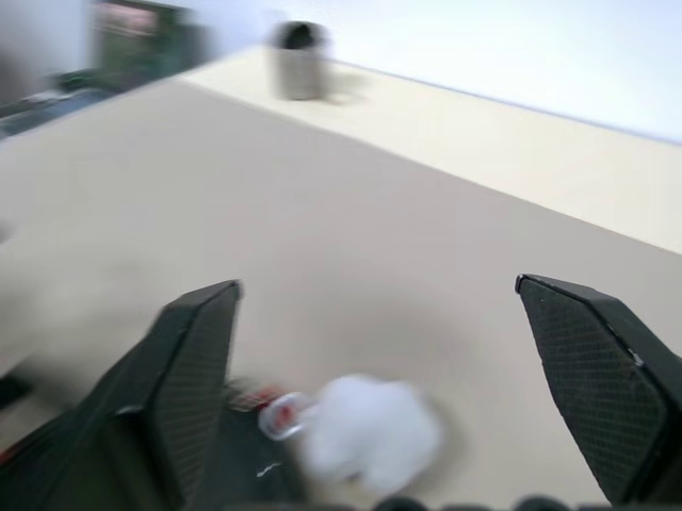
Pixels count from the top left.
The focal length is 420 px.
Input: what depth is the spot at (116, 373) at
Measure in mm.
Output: about 65 millimeters
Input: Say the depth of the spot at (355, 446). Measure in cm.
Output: about 22.1 centimeters
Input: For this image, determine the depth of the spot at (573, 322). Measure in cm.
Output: about 8.1 centimeters
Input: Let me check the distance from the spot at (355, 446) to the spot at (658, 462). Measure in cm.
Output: about 17.8 centimeters
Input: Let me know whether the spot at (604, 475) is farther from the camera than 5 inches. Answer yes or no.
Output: no
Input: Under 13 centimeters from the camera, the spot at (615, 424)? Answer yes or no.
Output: yes
